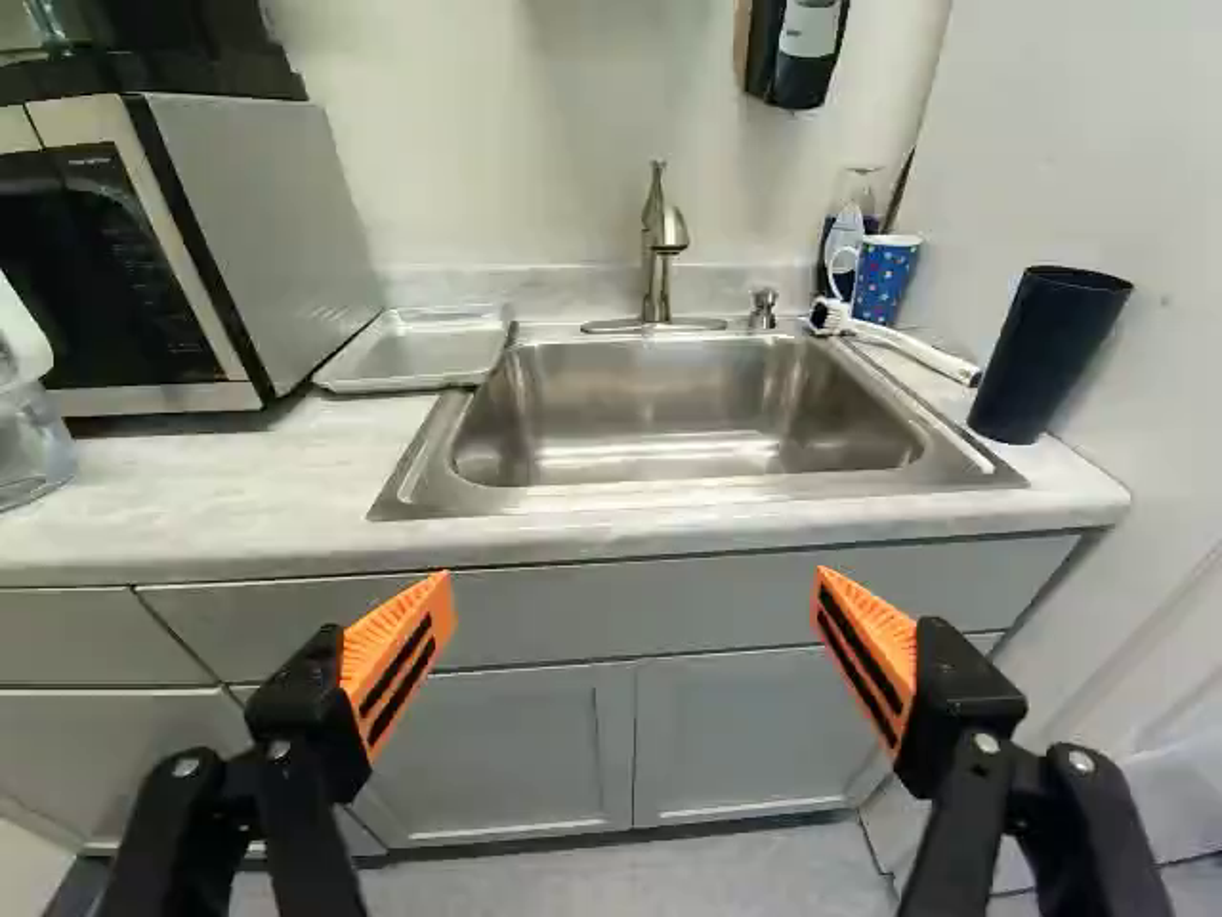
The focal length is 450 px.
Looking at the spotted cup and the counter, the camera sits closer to the counter.
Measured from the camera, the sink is 82 cm away.
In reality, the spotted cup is 8 cm wide.
